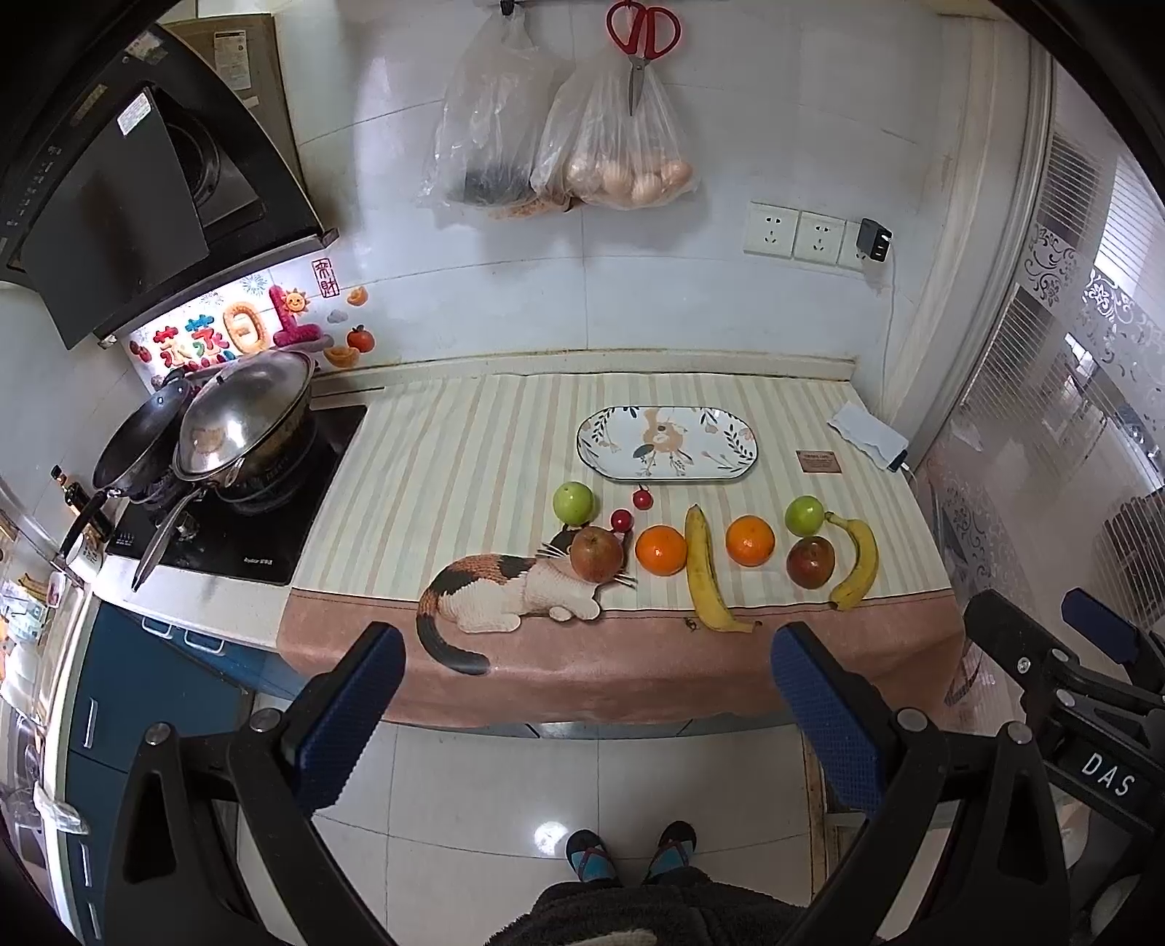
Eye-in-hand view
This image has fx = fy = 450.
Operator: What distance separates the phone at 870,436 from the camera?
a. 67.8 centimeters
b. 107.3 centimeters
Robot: a.
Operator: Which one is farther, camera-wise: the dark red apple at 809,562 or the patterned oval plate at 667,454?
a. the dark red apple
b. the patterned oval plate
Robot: b.
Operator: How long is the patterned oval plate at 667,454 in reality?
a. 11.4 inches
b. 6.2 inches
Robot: a.
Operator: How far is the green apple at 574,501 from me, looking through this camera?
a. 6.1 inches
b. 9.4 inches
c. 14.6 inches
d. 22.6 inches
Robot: d.
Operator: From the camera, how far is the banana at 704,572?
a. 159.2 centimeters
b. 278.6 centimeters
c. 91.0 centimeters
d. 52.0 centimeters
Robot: d.
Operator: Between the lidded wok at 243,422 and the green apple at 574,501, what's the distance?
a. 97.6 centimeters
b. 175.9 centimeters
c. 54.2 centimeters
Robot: c.
